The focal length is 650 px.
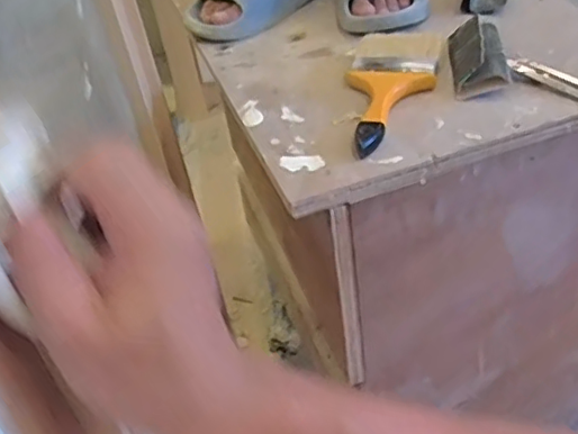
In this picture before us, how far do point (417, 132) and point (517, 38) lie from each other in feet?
0.843

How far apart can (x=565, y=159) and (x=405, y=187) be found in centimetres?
18.3

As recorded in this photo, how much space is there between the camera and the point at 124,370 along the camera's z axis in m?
0.260

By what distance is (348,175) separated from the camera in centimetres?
57.2

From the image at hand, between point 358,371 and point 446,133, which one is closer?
point 446,133

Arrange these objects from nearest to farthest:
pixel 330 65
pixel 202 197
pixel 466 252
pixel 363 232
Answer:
pixel 363 232 < pixel 466 252 < pixel 330 65 < pixel 202 197

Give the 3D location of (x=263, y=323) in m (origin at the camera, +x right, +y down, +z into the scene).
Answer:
(-0.047, 0.200, 1.233)

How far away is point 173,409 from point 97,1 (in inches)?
19.97

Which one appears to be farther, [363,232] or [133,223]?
[363,232]

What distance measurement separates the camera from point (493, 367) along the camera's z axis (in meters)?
0.798

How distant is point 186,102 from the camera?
1.783 meters

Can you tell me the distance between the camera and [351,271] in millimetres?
620

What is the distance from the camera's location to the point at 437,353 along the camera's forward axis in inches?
30.23

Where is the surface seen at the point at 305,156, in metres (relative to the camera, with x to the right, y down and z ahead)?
(0.015, -0.055, 0.599)

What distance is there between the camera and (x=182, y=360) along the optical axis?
26.1 cm

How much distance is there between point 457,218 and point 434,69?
16.1cm

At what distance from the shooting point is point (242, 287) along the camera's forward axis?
4.362 ft

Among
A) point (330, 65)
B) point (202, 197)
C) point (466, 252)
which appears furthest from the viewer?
point (202, 197)

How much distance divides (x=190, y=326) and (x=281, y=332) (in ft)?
2.870

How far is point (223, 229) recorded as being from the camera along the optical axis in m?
1.568

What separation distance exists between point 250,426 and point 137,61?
56.0 cm

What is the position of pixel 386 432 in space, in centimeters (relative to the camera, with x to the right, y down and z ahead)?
(4.4, 9.7, 29.1)

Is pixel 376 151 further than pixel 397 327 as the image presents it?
No
